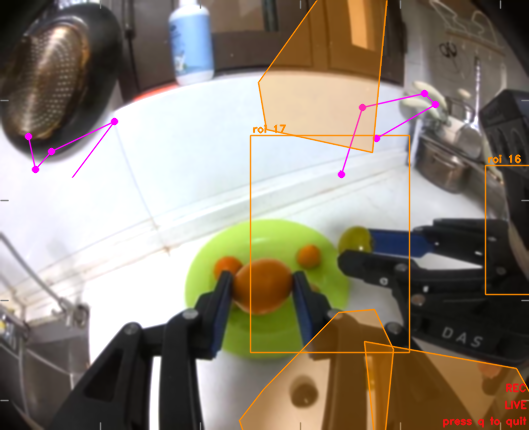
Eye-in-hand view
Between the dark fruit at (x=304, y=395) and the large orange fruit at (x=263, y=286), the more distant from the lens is the dark fruit.
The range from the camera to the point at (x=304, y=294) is four inches.
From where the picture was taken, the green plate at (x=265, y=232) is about thirteen inches away.
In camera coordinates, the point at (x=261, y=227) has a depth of thirteen inches.
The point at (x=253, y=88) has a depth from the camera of ten inches.
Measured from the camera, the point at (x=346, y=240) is five inches away.
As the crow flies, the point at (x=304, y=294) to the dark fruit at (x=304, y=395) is five inches.
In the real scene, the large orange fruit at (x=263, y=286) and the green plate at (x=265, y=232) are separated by nine inches, point to point.
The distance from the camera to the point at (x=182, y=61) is seven inches.
